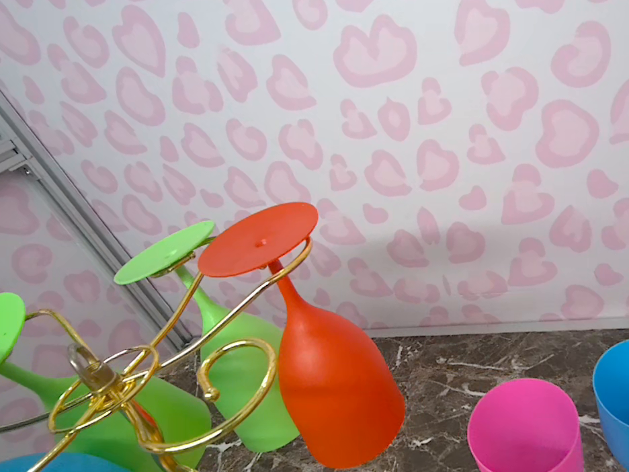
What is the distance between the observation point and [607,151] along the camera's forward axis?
0.444m

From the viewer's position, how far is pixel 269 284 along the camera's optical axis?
0.260 meters

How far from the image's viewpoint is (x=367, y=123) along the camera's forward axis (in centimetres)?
57.9

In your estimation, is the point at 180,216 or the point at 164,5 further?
the point at 180,216

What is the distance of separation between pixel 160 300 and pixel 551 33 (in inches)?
32.42

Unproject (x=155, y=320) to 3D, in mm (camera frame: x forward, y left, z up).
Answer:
(987, 290, -160)

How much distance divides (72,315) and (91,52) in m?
0.409

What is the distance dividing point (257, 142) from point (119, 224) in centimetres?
35.6

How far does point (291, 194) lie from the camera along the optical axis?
2.286 ft

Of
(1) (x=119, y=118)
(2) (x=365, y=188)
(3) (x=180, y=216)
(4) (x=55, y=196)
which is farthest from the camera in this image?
(4) (x=55, y=196)

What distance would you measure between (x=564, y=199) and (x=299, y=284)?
0.451m

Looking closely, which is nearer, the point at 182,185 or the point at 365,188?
the point at 365,188

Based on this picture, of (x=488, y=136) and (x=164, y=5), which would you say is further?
(x=164, y=5)

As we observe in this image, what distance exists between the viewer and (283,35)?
0.578 meters

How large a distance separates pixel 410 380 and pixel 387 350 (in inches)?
3.14

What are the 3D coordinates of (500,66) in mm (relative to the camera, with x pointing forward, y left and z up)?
(465, -198, 170)

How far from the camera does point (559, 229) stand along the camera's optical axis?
51.5 centimetres

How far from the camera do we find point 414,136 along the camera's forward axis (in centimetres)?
55.4

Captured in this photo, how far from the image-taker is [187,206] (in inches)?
31.80

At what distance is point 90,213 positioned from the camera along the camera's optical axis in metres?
0.914

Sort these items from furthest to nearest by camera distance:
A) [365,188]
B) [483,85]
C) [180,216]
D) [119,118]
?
[180,216]
[119,118]
[365,188]
[483,85]

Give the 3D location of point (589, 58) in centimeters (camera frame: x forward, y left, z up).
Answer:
(41.4, -27.4, 17.0)

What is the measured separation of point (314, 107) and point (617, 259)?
0.426m
